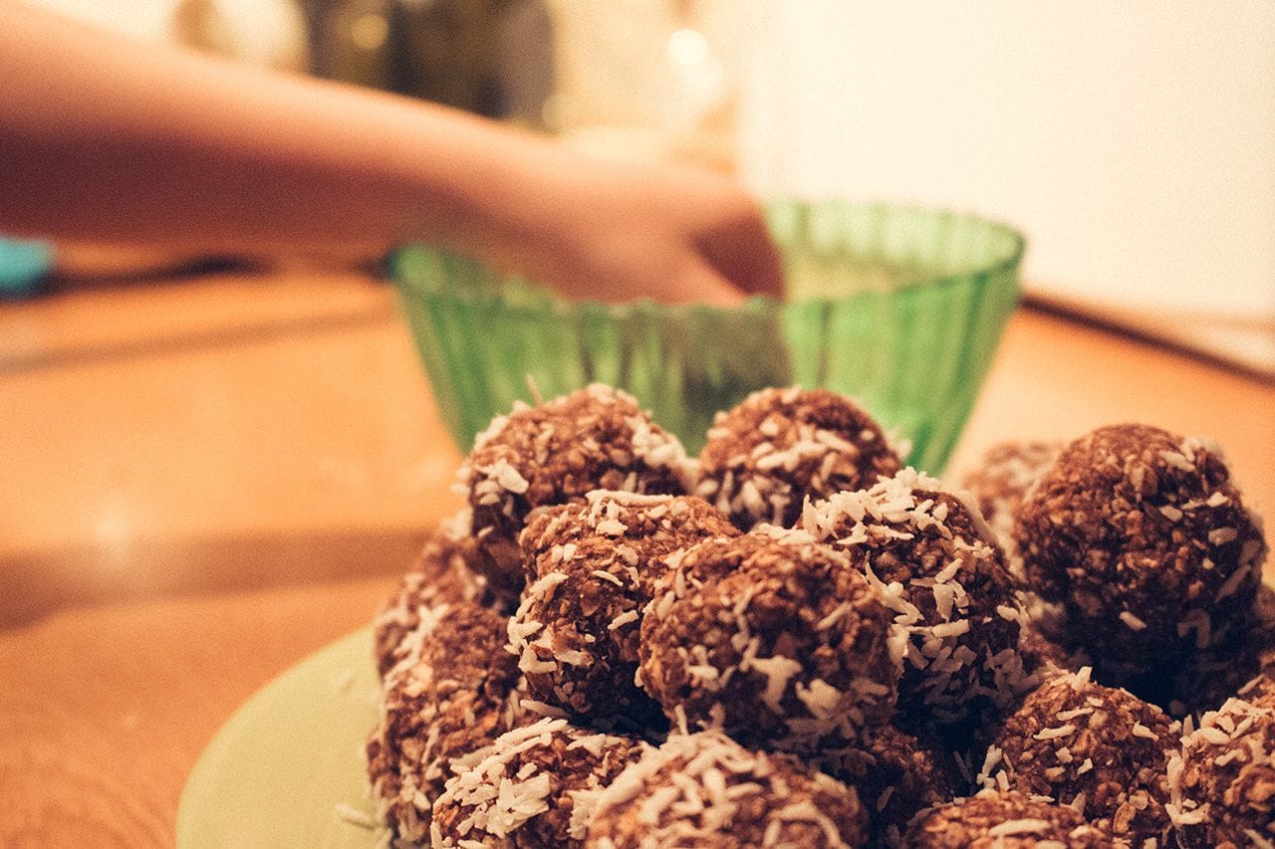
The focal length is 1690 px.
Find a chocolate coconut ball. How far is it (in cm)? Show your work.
Position in the image: (769, 641)
Endpoints: (646, 611), (896, 675)
Apparent size = √((896 − 646)² + (675 − 611)²) = 258 px
True size ≈ 3.6 cm
Distance from the camera = focal length × true size ÷ apparent size = 1690 × 3.6 ÷ 258 = 23.6 cm
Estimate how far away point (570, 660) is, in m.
0.250
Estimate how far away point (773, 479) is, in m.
0.271
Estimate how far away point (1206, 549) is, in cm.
25.6
